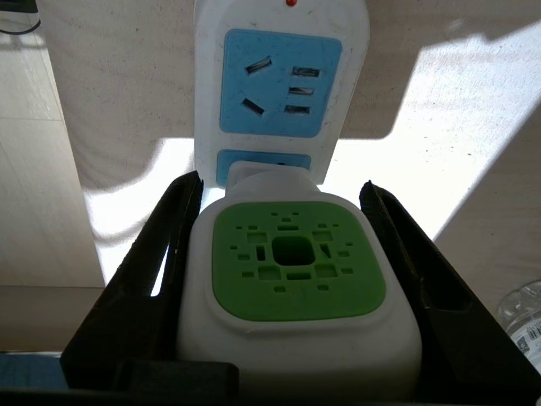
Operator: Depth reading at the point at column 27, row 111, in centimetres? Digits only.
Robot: 104.5
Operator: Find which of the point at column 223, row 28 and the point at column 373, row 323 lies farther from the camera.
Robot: point at column 223, row 28
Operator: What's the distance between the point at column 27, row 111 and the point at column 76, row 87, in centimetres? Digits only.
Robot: 112.6
